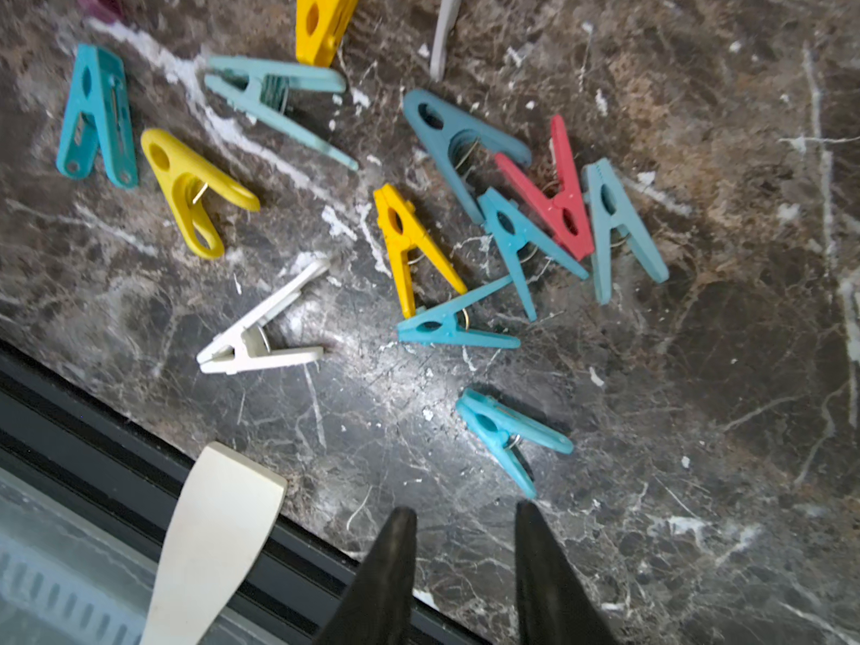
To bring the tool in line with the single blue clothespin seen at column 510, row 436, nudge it right.
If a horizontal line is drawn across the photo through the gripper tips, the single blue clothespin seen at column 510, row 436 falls above it.
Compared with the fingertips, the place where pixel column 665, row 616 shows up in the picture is lower.
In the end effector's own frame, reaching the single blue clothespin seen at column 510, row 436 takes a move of 0.022 m to the right, 0.040 m down and 0.073 m forward.
